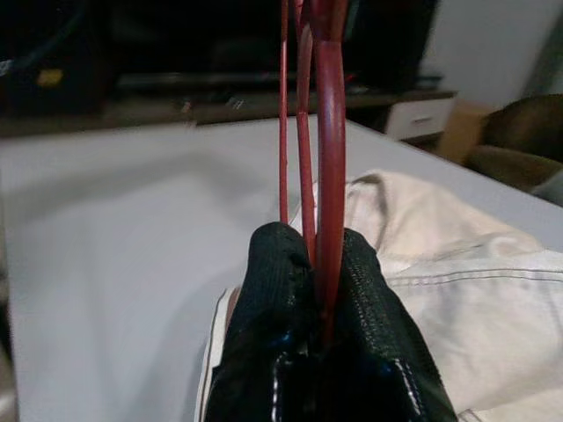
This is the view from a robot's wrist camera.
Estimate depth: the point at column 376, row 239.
366 mm

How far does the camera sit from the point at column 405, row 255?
347 mm

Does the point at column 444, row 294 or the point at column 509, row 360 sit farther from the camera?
the point at column 444, row 294

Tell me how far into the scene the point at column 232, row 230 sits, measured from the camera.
385 mm

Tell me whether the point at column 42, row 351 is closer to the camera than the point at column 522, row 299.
no

